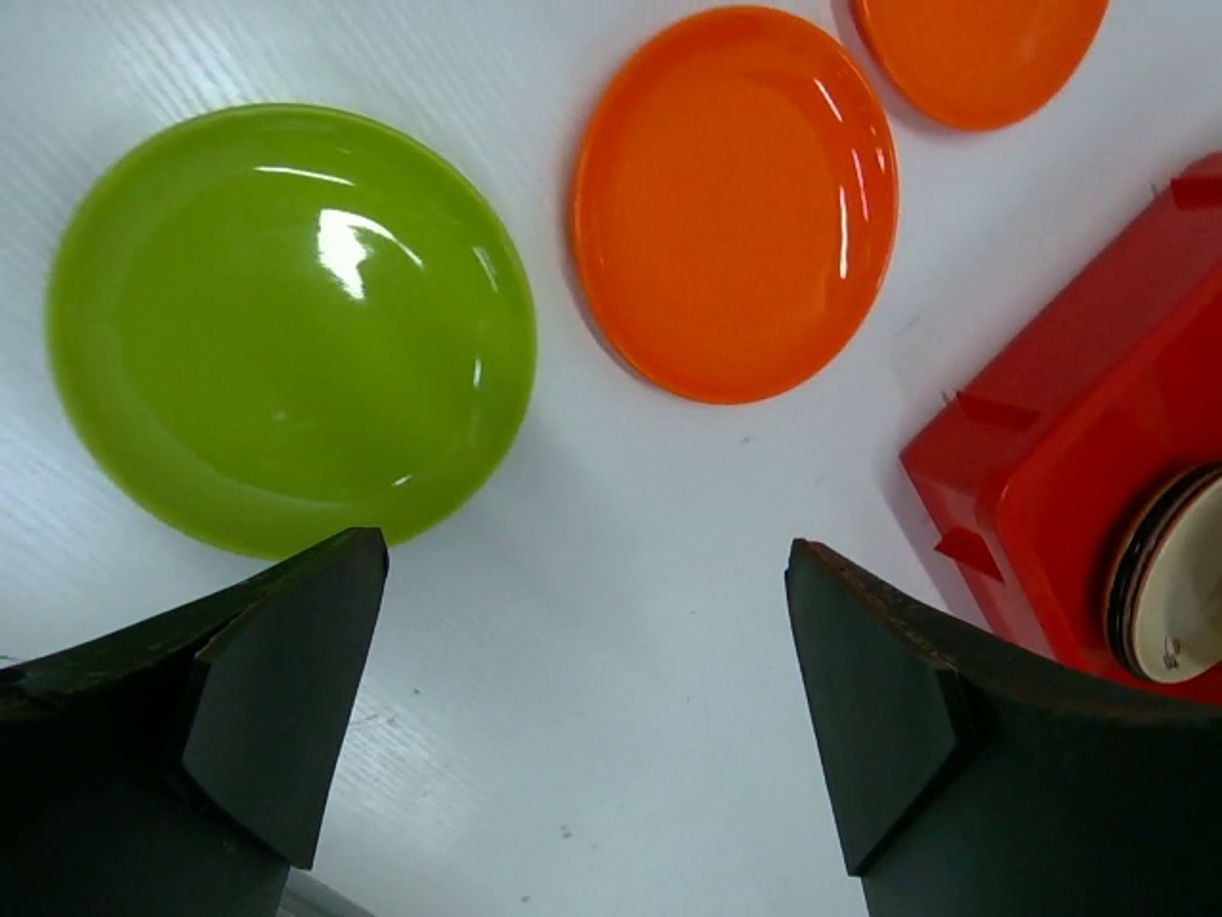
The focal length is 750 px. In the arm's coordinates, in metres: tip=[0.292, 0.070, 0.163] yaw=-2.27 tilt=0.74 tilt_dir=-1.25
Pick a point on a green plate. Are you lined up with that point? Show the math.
Green plate: at (291, 306)
Spot straight below the gripper: (430, 414)
Error right in the image ~ -0.044 m
Error up in the image ~ 0.040 m
Image right, in the arm's axes = (cos(yaw), sin(yaw)) = (cos(-2.27), sin(-2.27)) = (-0.644, -0.765)
Image up, in the arm's axes = (-sin(yaw), cos(yaw)) = (0.765, -0.644)
Move = error right * image right + error up * image up = -0.044 * (-0.644, -0.765) + 0.040 * (0.765, -0.644) = (0.059, 0.008) m
Target = tip + move = (0.292, 0.070) + (0.059, 0.008) = (0.351, 0.078) m
Distance to move = sqrt(0.059**2 + 0.008**2) = 0.060 m
Lined up (within 0.02 m)? 0.060 >= 0.02, so no
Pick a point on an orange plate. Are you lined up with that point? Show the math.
Orange plate: at (736, 191)
Spot straight below the gripper: (430, 414)
Error right in the image ~ 0.125 m
Error up in the image ~ 0.081 m
Image right, in the arm's axes = (cos(yaw), sin(yaw)) = (cos(-2.27), sin(-2.27)) = (-0.644, -0.765)
Image up, in the arm's axes = (-sin(yaw), cos(yaw)) = (0.765, -0.644)
Move = error right * image right + error up * image up = 0.125 * (-0.644, -0.765) + 0.081 * (0.765, -0.644) = (-0.019, -0.148) m
Target = tip + move = (0.292, 0.070) + (-0.019, -0.148) = (0.273, -0.078) m
Distance to move = sqrt((-0.019)**2 + (-0.148)**2) = 0.149 m
Lined up (within 0.02 m)? 0.149 >= 0.02, so no
